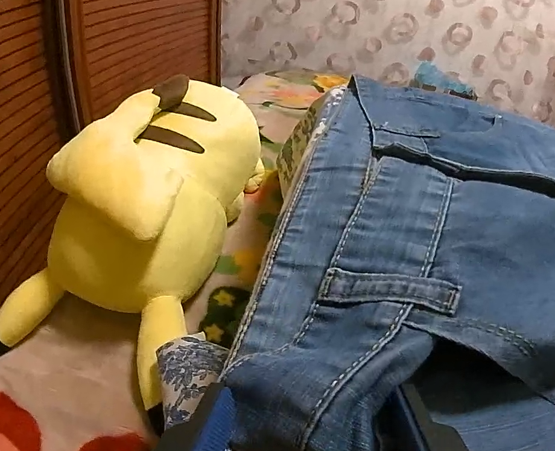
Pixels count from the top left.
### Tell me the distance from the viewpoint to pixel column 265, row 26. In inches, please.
74.3 inches

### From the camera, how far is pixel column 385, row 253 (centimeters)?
14.3 centimeters

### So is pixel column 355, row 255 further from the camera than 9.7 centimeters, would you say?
yes

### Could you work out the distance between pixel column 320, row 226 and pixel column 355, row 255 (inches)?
1.1 inches

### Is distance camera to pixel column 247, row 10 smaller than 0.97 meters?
no

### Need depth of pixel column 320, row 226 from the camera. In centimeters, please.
16.7 centimeters

